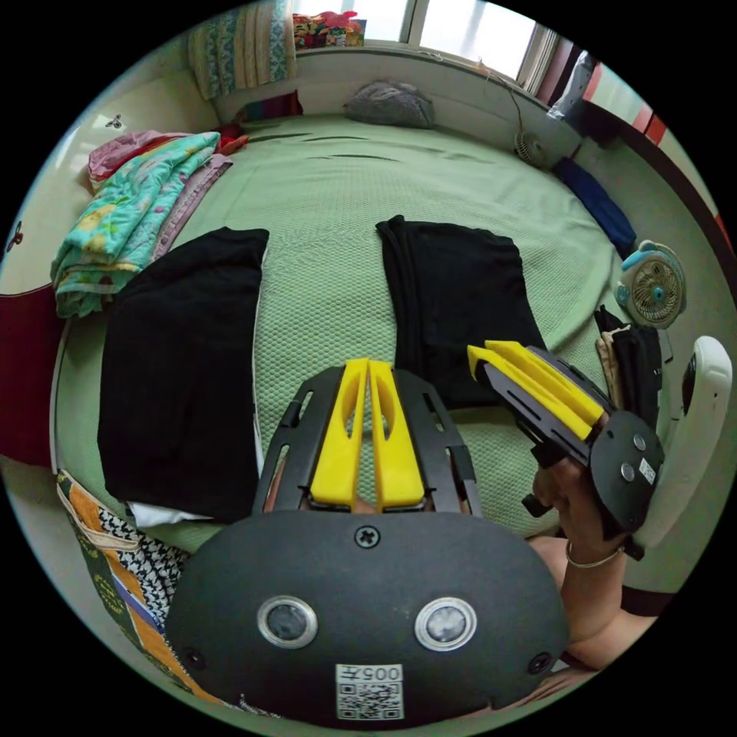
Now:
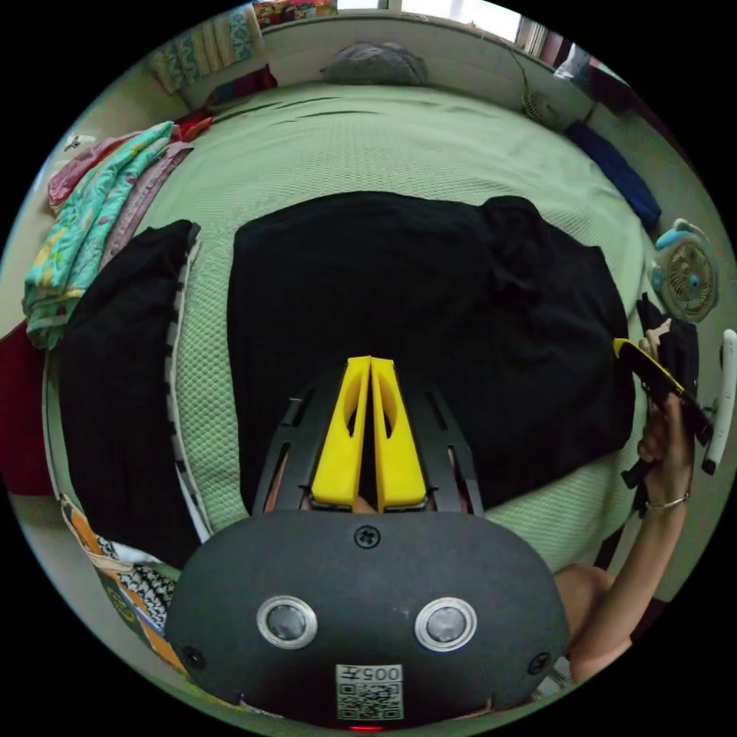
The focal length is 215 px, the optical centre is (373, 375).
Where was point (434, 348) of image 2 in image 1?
[440, 334]
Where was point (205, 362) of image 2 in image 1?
[284, 333]
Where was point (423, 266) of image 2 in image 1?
[433, 285]
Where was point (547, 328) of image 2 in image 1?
[513, 327]
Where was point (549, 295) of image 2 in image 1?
[514, 306]
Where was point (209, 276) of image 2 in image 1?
[282, 276]
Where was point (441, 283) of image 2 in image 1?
[443, 297]
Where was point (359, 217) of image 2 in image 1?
[393, 252]
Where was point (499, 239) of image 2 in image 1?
[480, 270]
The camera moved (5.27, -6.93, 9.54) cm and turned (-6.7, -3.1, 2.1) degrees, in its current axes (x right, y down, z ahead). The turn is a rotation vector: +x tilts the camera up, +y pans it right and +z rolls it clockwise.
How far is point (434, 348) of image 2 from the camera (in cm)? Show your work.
Match in image 1: (440, 334)
Lens distortion: small
Without the rotation = (440, 334) rotated by (6.7, 3.1, -2.1) degrees = (453, 303)
Shift in y = 303 - 348 = -45 px
Pixels from centre = 303 - 375 = -72 px
Depth = (focal length * move down - pixels from centre * move ahead) / shift = (215 * (-6.93) - (-72) * 9.54) / (-45) = (-1489.95 - (-686.88)) / (-45) = -803.07 / (-45) = 17.8 cm
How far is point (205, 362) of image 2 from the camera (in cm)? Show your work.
Match in image 1: (284, 333)
Lens distortion: too large to triangulate
Depth by eye ~ 16.5 cm
